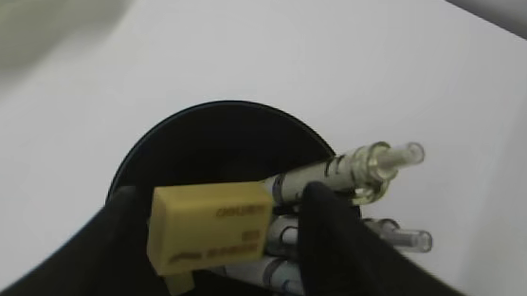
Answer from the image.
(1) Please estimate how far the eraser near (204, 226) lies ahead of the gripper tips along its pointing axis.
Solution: ~1.0 centimeters
